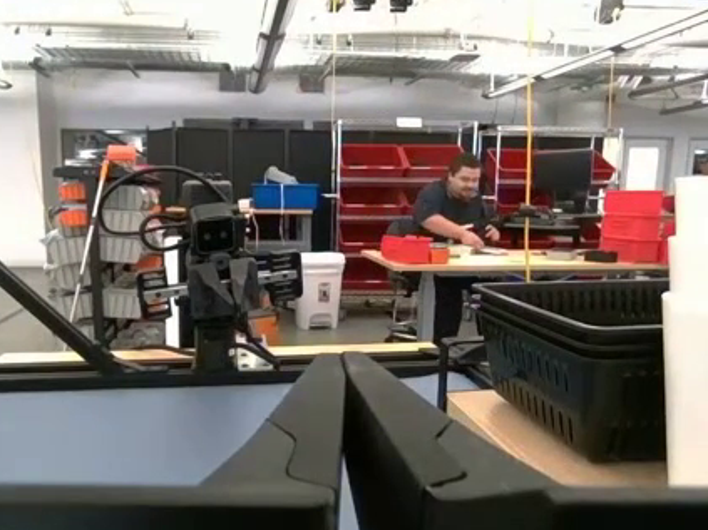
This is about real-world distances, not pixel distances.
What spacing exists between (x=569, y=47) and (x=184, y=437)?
485.9 cm

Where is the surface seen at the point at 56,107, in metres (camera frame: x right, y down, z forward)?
(-2.399, -1.272, 4.107)

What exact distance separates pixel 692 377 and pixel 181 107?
4.554 meters

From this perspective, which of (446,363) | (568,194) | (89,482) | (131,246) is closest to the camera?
(89,482)

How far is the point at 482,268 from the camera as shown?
2523mm

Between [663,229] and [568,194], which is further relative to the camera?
[568,194]

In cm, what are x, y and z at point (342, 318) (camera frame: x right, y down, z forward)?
(-9.5, 36.9, 373.8)

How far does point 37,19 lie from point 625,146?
4.703 meters

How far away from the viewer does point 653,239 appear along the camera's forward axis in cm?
280.6

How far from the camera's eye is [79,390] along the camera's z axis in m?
0.681

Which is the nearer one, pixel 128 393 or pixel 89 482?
pixel 89 482

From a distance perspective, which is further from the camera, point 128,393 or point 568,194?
point 568,194

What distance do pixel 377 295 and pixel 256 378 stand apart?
120.41 inches

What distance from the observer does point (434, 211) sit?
9.634 ft

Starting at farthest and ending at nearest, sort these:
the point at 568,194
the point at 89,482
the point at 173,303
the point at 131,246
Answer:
the point at 568,194, the point at 131,246, the point at 173,303, the point at 89,482

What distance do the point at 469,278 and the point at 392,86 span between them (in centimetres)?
238.2

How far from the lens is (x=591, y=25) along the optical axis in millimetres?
4355

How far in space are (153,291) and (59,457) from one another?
0.636 ft

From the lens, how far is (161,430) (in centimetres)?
58.2

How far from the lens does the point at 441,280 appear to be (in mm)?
2625

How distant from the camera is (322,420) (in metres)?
0.074

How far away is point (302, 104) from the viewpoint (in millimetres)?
4456

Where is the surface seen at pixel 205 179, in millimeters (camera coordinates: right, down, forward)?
(-181, -103, 639)
